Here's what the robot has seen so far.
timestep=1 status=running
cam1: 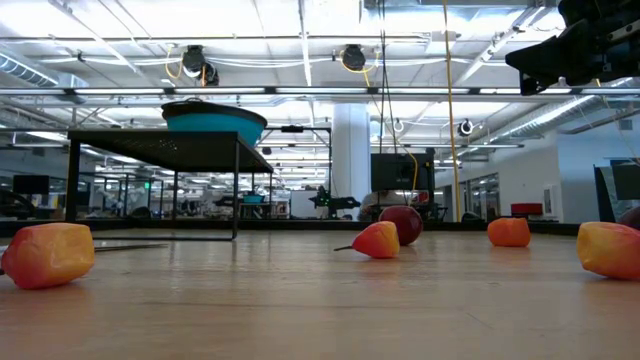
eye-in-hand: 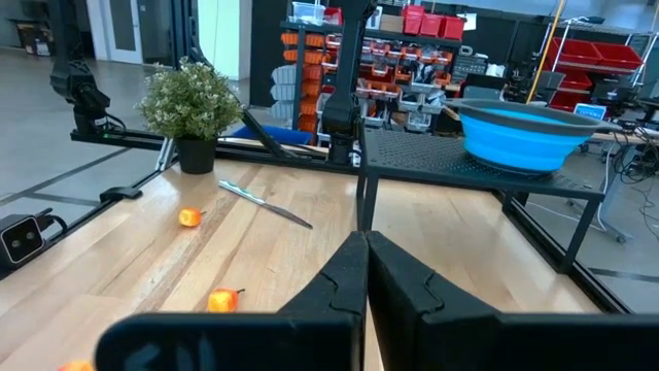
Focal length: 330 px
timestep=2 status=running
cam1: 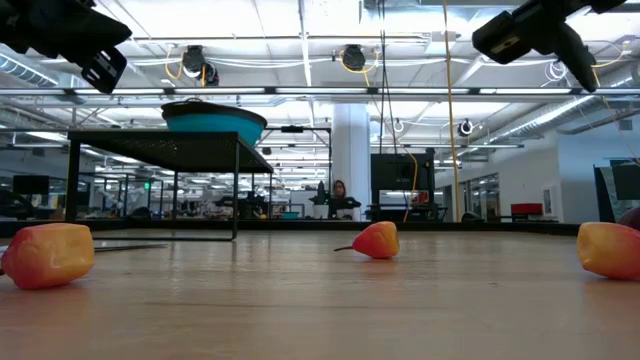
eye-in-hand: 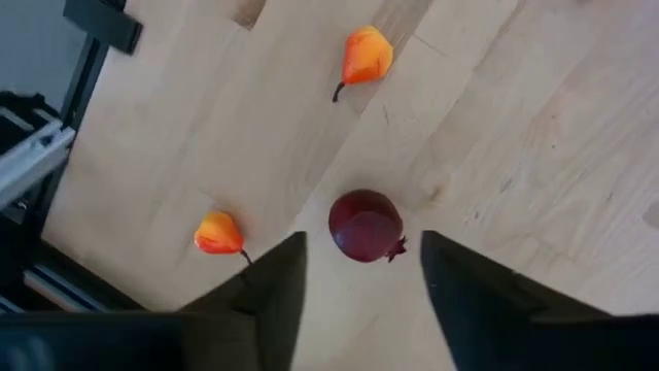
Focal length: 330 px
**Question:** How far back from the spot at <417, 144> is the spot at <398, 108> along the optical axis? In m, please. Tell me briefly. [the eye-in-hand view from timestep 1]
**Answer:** Close to 1.71 meters.

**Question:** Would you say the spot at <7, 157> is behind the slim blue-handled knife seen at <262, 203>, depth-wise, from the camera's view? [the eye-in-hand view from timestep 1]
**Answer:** Yes

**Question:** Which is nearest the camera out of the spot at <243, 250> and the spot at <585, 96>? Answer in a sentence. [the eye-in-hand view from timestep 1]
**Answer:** The spot at <243, 250> is closer.

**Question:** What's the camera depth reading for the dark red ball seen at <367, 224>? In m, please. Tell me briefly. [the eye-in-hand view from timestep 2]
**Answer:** Looks like 0.21 meters.

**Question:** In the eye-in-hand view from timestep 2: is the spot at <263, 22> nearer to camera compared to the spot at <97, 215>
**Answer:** Yes

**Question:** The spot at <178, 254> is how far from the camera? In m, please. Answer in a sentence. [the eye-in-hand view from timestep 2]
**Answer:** It's roughly 0.28 meters from the lens.

